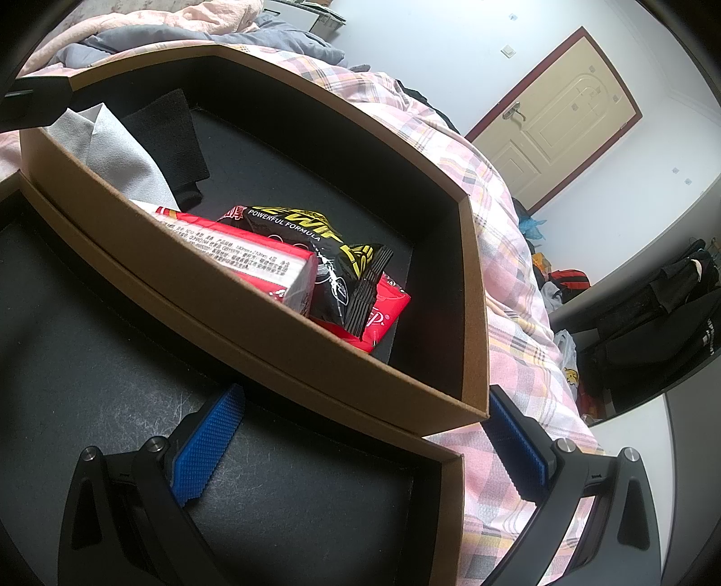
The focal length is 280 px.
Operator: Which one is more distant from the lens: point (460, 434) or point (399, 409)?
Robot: Checking point (460, 434) against point (399, 409), the farther from the camera turns out to be point (460, 434).
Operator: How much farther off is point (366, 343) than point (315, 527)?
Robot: The range offset of point (366, 343) beyond point (315, 527) is 5.8 cm.
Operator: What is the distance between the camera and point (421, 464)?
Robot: Along the camera's viewing axis, point (421, 464) is 14.6 cm out.
